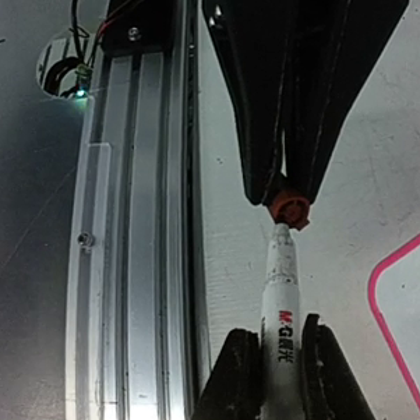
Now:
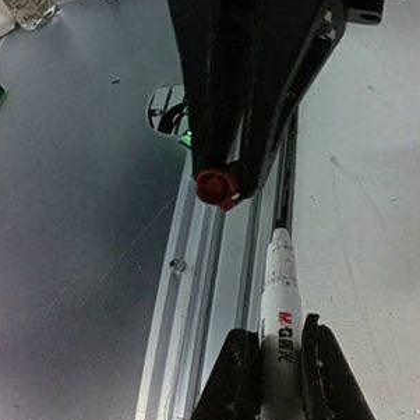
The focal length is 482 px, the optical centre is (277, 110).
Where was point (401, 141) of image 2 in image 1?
hidden
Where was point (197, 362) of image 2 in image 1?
[120, 341]
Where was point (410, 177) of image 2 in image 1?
hidden
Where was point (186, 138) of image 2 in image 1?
[80, 100]
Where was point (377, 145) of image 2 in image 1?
hidden
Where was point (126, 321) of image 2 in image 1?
[39, 304]
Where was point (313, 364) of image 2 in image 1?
on the gripper
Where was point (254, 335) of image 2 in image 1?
on the gripper
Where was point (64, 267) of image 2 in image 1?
out of view
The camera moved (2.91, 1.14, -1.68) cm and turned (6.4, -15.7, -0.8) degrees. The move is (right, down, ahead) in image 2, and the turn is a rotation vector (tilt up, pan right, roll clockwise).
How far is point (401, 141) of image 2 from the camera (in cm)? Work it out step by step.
Same point in image 1: hidden, so can't triangulate
Depth by eye ≈ 40.7 cm
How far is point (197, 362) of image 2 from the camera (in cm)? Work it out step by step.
Same point in image 1: (120, 341)
Lens distortion: too large to triangulate
Depth by eye ≈ 31.9 cm
